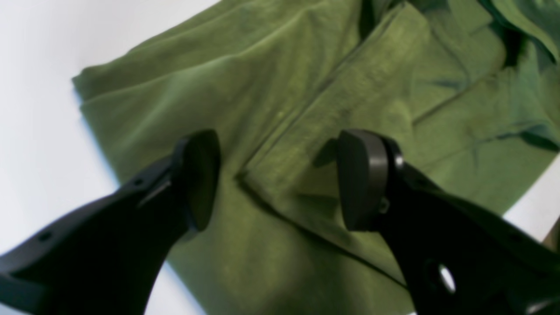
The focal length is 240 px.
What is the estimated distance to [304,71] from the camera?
124 mm

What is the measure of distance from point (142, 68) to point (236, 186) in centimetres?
7.0

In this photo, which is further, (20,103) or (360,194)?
(20,103)

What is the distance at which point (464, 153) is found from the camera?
5.89 inches

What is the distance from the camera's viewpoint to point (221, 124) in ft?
0.37

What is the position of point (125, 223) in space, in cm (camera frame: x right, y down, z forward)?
(-4.2, 1.7, 6.2)

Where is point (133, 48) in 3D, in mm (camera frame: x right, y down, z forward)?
(-73, -54, 114)

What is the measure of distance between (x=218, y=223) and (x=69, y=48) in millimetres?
109

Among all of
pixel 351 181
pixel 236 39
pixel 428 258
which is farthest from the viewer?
pixel 236 39

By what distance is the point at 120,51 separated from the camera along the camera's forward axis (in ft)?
0.37

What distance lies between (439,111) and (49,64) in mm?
212

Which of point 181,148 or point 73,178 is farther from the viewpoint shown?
point 73,178

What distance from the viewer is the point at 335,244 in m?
0.12

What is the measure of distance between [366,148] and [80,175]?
12.9cm

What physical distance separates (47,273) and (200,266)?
2.70 inches

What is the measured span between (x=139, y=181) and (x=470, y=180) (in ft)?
0.59

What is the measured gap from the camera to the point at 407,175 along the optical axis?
77mm

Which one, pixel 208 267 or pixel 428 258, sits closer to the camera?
pixel 428 258

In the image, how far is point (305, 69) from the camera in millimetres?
124

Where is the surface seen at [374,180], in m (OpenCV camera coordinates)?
(0.029, 0.007, 0.078)

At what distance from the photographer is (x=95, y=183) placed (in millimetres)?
110

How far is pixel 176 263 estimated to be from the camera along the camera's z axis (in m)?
0.11

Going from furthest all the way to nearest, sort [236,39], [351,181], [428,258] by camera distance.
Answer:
1. [236,39]
2. [351,181]
3. [428,258]
